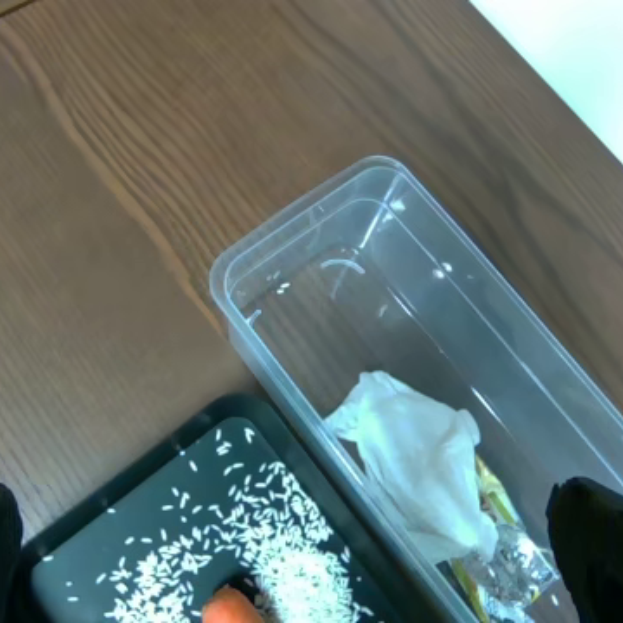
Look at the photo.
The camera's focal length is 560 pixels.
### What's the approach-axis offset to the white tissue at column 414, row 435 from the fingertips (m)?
0.217

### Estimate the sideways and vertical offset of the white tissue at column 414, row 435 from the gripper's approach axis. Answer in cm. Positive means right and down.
[8.3, 15.6]

